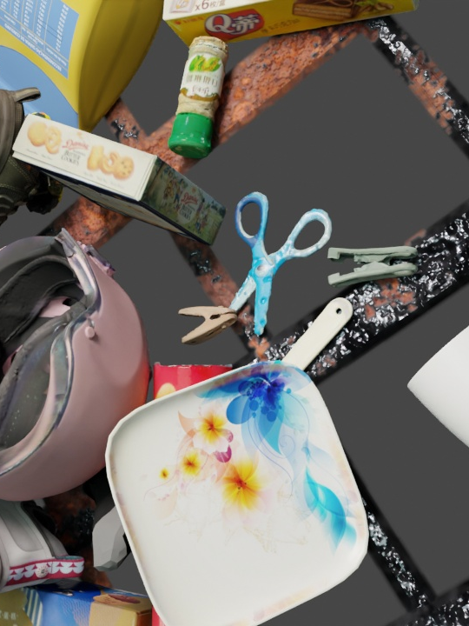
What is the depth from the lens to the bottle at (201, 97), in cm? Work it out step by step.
Edge pixels: (213, 37), (186, 158)
Actual size across the line of sight ~ 11.9 cm
Size in pixels = sqrt((213 - 186)**2 + (158 - 37)**2) = 124 px
Focal length ~ 800 px
Distance = focal length * actual size / size in pixels = 800 * 11.9 / 124 = 76.8 cm
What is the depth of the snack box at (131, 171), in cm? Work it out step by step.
Edge pixels: (14, 141), (225, 215)
Actual size across the line of sight ~ 20.1 cm
Size in pixels = sqrt((225 - 14)**2 + (215 - 141)**2) = 224 px
Distance = focal length * actual size / size in pixels = 800 * 20.1 / 224 = 71.8 cm
